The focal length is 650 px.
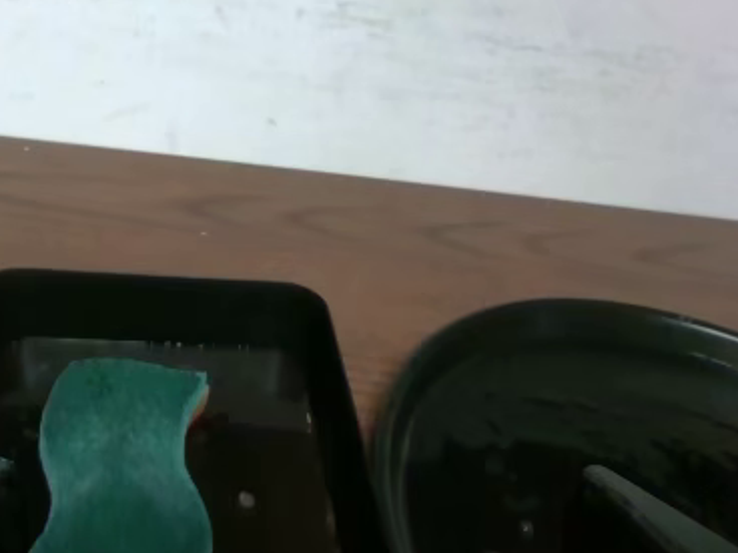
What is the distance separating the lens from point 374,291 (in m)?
0.459

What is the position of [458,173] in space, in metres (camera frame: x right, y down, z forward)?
(0.083, -0.099, 0.638)

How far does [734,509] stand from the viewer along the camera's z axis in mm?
348

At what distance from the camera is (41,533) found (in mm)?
244

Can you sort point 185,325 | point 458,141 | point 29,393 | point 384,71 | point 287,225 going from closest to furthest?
point 29,393 < point 185,325 < point 287,225 < point 384,71 < point 458,141

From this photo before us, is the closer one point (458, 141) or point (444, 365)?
point (444, 365)

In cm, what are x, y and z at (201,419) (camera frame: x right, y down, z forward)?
(-8.4, 7.2, 32.0)

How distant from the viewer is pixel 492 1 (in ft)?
1.819

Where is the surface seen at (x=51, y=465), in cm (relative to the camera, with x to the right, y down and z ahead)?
(-12.8, 7.7, 25.0)

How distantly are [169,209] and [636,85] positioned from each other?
0.432 metres

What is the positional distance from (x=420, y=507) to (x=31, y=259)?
291mm

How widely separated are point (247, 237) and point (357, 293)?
99 mm

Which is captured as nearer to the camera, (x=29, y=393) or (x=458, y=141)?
(x=29, y=393)

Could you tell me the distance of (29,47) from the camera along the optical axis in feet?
1.687

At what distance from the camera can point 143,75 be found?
54.2 centimetres

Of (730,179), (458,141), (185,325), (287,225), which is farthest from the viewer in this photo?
(730,179)

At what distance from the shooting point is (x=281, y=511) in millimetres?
285

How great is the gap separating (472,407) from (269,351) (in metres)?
0.118

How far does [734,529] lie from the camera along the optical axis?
33.6cm

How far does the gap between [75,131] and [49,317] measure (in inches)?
11.19

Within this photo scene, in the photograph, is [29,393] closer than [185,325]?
Yes

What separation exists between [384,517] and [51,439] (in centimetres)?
14.4

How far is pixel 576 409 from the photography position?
38.9cm
